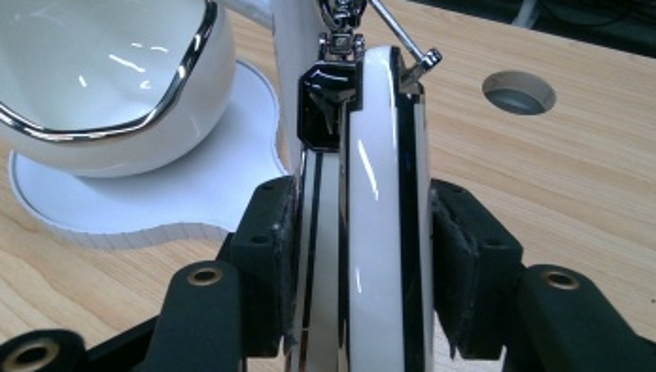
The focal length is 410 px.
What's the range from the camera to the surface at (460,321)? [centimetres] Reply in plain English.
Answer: In camera coordinates, the surface at (460,321) has a depth of 7.7 cm.
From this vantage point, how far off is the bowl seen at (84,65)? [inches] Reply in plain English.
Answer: The bowl seen at (84,65) sits 9.6 in from the camera.
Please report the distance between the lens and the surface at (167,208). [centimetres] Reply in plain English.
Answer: Looking through the camera, the surface at (167,208) is about 22.1 cm away.
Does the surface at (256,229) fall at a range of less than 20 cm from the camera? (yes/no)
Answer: yes
